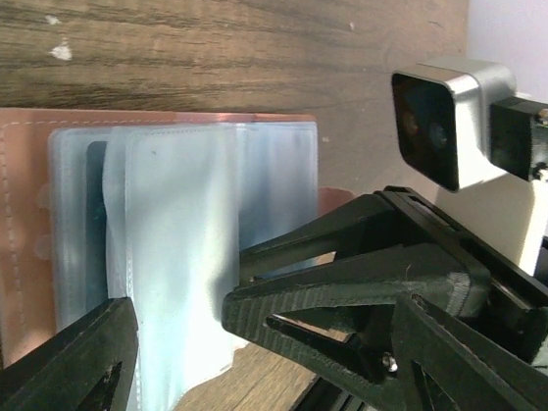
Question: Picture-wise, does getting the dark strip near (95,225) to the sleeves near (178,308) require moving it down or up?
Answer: down

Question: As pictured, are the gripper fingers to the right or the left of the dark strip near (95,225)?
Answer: right

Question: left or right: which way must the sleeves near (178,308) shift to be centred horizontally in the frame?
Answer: right

